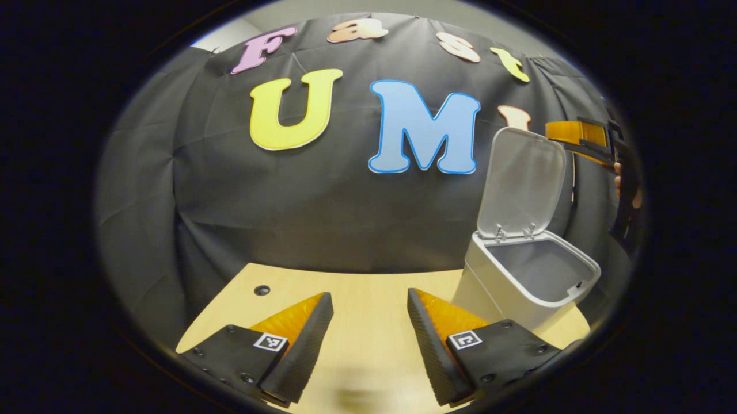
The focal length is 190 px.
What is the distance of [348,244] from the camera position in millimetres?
594

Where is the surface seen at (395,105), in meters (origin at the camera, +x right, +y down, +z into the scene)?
(0.084, -0.370, 0.467)

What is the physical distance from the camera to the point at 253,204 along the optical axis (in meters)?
0.541

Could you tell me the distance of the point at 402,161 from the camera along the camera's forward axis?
51.9 cm

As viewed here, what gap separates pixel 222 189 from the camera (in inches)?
20.38

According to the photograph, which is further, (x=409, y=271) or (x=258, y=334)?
(x=409, y=271)

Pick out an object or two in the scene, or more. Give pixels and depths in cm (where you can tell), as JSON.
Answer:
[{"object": "white garbage bin", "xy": [518, 299]}, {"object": "pale wooden counter", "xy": [368, 287], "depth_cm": 54.7}]

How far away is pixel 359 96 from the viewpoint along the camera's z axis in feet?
1.510

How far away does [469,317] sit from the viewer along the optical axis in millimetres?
89

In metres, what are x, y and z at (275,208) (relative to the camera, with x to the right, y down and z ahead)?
(-0.303, -0.015, 0.548)

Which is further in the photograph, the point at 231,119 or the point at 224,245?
the point at 224,245

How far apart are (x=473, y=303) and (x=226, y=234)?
2.661 feet

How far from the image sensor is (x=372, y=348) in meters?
0.314

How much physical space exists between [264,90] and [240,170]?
33.7 centimetres

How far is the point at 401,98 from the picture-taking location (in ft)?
1.507

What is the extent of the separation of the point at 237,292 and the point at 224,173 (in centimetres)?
47.3

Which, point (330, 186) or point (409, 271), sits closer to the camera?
point (330, 186)

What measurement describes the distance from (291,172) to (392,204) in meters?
0.333
